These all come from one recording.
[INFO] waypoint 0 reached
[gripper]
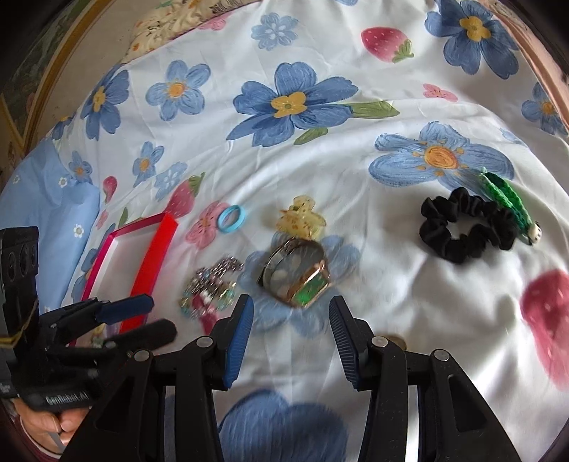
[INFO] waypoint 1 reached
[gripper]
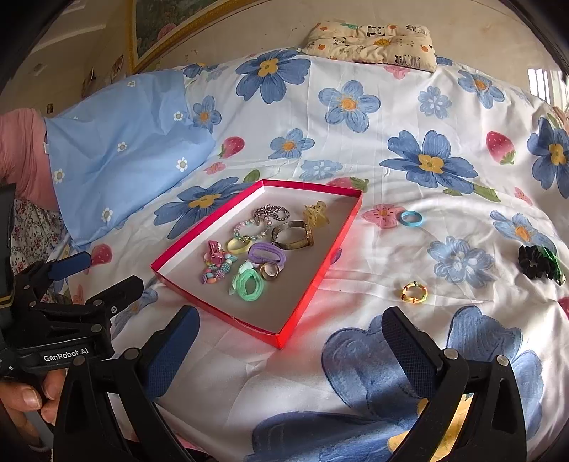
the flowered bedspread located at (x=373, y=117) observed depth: 53 centimeters
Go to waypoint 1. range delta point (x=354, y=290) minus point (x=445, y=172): -23 centimeters
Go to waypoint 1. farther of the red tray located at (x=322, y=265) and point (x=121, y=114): Point (x=121, y=114)
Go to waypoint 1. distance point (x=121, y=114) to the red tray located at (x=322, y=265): 94 centimeters
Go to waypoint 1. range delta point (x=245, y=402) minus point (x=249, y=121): -54 centimeters
